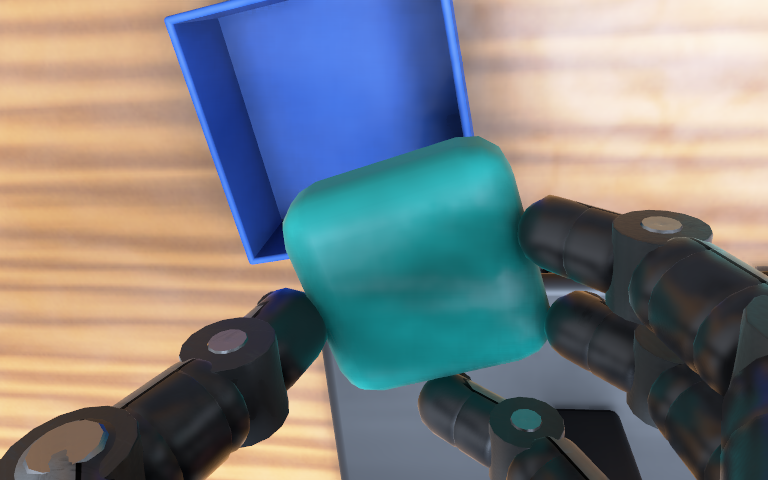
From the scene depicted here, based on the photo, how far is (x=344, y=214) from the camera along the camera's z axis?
0.391ft

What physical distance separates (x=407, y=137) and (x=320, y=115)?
0.130 feet

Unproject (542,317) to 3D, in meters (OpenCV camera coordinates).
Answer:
(0.036, 0.018, 0.127)

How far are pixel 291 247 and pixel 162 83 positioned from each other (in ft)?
0.551

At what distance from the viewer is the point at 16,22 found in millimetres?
250

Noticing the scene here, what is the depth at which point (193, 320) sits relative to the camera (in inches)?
12.10

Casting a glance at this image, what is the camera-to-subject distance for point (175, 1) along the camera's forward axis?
0.238 m

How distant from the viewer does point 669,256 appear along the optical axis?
89mm

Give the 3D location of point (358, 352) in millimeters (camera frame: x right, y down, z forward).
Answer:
(-6, 27, 132)

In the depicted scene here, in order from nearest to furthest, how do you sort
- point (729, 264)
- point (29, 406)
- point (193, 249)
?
point (729, 264), point (193, 249), point (29, 406)

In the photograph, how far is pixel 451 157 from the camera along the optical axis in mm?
116

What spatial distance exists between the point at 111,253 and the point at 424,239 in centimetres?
23.5

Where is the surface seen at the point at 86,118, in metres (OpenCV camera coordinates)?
(-0.142, -0.058, 0.265)

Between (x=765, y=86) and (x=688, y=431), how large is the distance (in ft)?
0.624

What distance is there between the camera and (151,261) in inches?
11.60

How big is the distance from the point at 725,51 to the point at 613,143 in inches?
2.06

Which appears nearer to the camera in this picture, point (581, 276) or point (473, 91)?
point (581, 276)

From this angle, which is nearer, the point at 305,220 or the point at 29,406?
the point at 305,220

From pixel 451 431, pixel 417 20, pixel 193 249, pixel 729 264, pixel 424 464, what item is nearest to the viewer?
pixel 729 264

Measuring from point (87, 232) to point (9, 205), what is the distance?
0.141ft

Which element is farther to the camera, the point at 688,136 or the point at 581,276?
the point at 688,136

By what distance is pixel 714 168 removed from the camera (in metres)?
0.238

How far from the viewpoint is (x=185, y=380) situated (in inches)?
4.03
